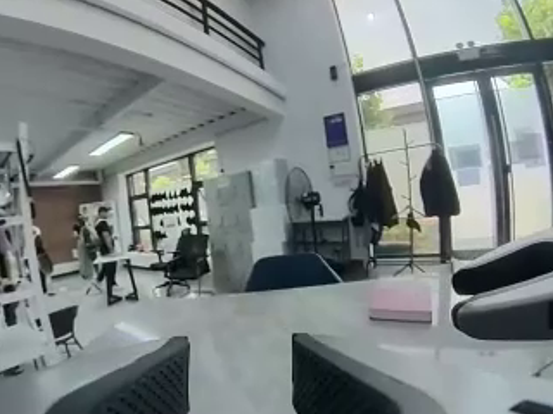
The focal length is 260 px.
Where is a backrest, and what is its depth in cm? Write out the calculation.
Position in the image: (282, 271)
Edge pixels: (251, 275), (330, 267)
Span in the image = √((330 − 251)² + (275 − 267)²) = 79 px
True span ≈ 34.5 cm
Distance = focal length × true span / span in the image = 260 × 34.5 / 79 = 113.5 cm
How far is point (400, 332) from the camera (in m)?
0.536
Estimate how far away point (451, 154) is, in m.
2.901
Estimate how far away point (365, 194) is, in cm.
310.6
